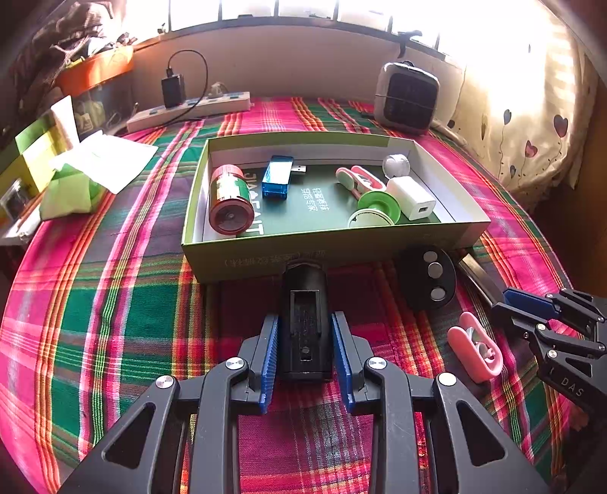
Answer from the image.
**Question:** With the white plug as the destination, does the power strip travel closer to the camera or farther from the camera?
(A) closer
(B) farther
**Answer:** A

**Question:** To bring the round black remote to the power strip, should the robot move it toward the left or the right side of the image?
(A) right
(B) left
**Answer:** B

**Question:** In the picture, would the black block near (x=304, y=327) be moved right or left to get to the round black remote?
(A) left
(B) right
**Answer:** B

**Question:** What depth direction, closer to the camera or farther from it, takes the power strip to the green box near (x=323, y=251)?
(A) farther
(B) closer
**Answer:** B

